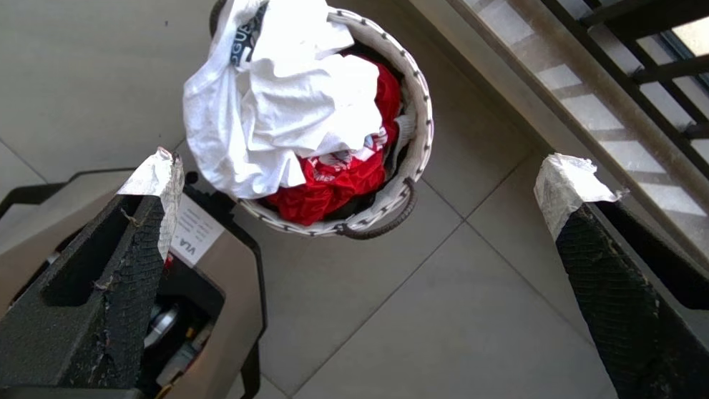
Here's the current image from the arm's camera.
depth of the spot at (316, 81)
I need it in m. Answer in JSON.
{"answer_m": 0.626}
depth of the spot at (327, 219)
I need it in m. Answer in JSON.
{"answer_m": 0.727}
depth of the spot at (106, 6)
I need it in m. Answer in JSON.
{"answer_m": 0.855}
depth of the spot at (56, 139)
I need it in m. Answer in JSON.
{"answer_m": 0.888}
